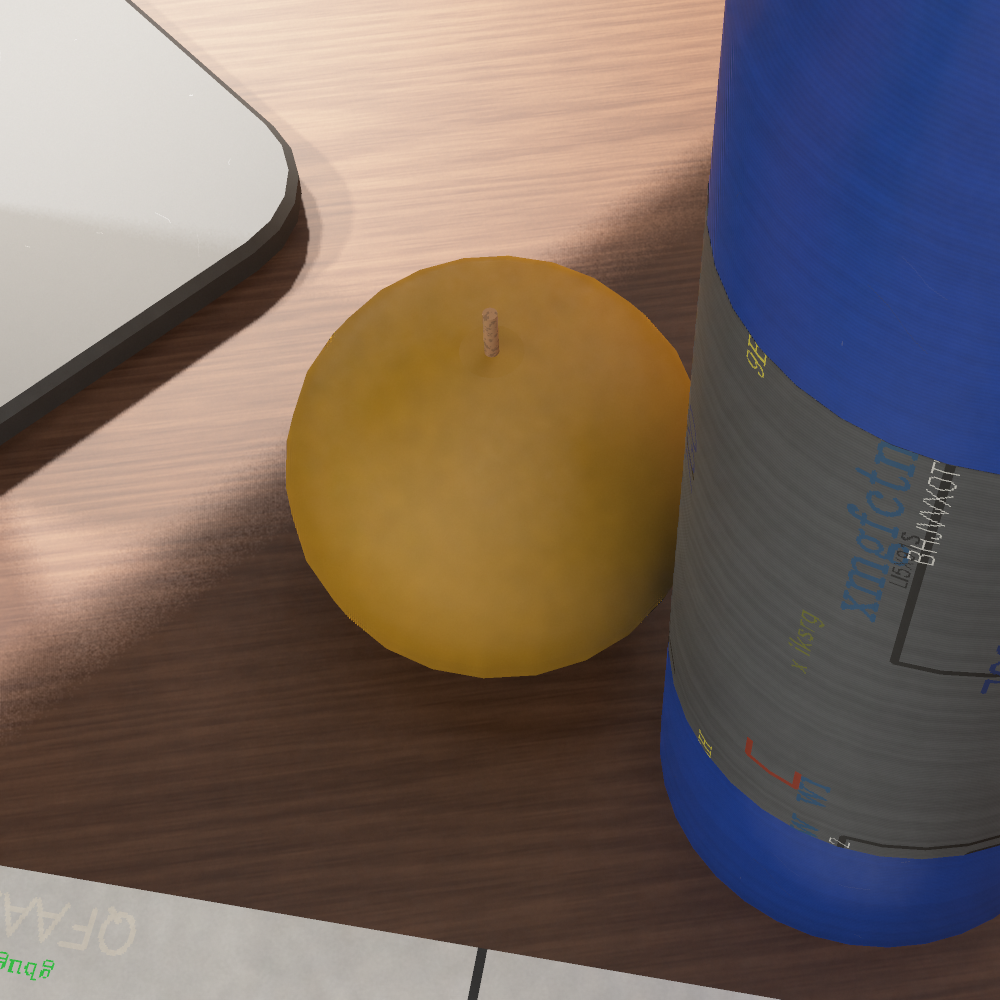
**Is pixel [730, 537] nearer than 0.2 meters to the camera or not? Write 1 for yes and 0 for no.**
0

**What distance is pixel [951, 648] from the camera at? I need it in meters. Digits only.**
0.263

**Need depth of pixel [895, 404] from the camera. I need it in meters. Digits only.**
0.226

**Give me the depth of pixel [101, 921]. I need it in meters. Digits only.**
0.362

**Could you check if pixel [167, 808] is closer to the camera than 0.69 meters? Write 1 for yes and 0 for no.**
1

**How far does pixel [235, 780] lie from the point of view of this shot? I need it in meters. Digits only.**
0.376

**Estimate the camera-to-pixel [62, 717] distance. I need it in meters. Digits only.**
0.384

